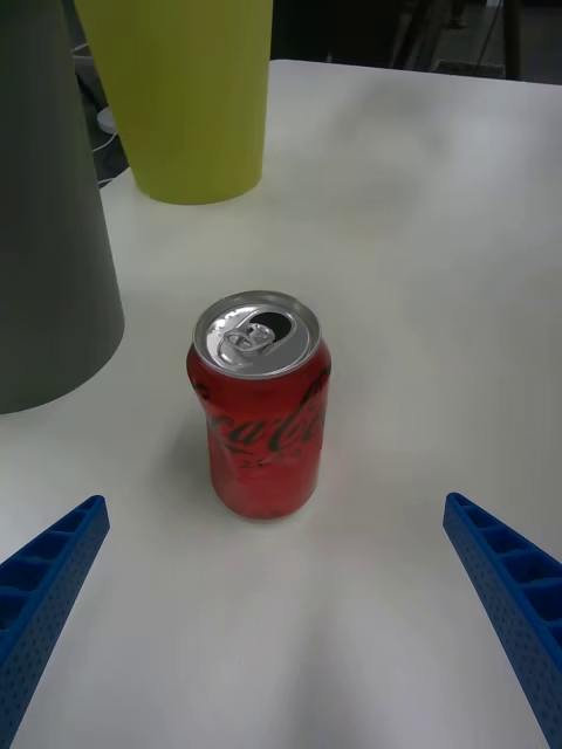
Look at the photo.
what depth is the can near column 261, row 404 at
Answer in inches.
about 7.3 inches
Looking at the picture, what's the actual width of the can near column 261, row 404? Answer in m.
about 0.055 meters
